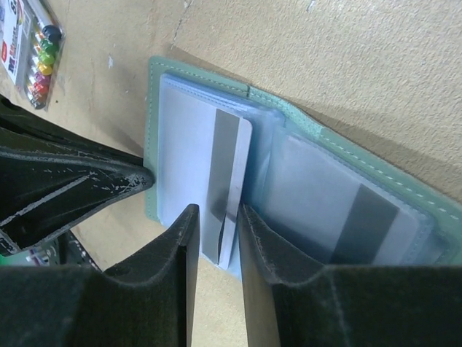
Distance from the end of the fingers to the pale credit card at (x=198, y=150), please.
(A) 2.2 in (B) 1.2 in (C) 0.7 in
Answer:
B
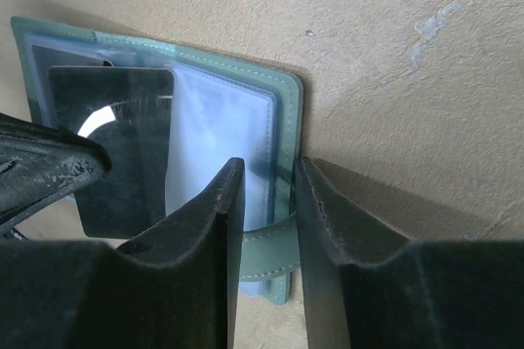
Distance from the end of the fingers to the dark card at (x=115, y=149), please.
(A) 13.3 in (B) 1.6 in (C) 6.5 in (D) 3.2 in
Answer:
D
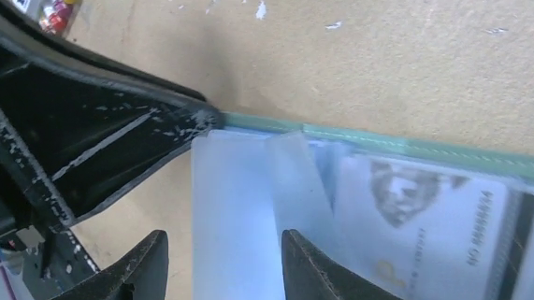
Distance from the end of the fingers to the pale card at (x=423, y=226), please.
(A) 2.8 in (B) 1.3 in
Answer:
A
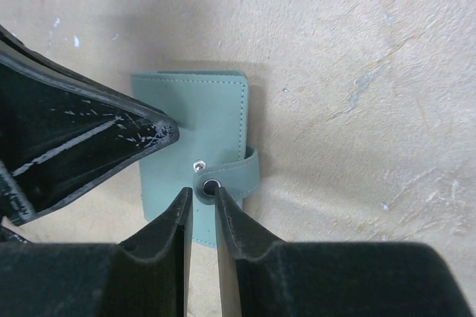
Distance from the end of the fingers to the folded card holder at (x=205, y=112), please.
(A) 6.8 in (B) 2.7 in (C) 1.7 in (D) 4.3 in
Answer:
C
